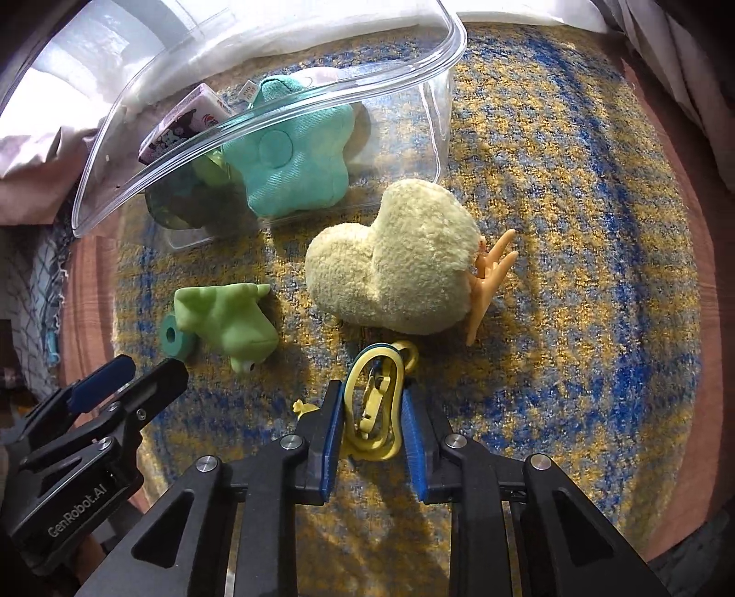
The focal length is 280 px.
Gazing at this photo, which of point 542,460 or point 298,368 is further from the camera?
point 298,368

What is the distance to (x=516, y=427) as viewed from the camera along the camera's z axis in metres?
0.132

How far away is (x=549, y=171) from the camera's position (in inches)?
5.17

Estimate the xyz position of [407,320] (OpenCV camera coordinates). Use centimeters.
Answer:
(1.5, 0.3, 11.3)

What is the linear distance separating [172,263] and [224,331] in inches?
4.25

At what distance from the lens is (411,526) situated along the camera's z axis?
14.0cm

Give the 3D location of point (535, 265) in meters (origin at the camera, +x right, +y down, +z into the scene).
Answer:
(0.090, -0.026, 0.133)

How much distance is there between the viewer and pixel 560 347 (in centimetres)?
12.8

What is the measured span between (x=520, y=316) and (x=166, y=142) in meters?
0.240

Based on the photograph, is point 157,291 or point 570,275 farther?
point 157,291

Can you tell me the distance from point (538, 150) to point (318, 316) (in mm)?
172

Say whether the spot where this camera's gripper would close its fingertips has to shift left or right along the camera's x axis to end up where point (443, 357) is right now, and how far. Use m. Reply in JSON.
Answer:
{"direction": "right", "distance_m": 0.037}

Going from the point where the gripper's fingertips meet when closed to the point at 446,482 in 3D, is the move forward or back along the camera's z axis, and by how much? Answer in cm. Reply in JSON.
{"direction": "back", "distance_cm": 6.3}

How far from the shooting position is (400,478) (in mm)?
143

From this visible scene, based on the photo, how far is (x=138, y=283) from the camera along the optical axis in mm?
194

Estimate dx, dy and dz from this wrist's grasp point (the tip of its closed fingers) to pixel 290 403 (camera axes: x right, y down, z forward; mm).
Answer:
(-49, 17, 28)

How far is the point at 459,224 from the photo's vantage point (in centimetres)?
9.6

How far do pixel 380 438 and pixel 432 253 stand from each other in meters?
0.076

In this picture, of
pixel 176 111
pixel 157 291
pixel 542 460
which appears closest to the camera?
pixel 542 460

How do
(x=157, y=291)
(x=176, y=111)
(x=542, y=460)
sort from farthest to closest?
(x=157, y=291) > (x=176, y=111) > (x=542, y=460)

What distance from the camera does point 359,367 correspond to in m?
0.111

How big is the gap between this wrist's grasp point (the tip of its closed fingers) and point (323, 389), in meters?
0.037

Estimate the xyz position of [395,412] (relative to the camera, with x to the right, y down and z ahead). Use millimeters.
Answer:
(10, 40, 109)

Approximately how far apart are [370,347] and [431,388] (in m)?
0.051

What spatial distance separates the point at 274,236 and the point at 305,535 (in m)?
0.208

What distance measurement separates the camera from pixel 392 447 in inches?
4.24

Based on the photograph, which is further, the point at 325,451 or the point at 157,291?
the point at 157,291
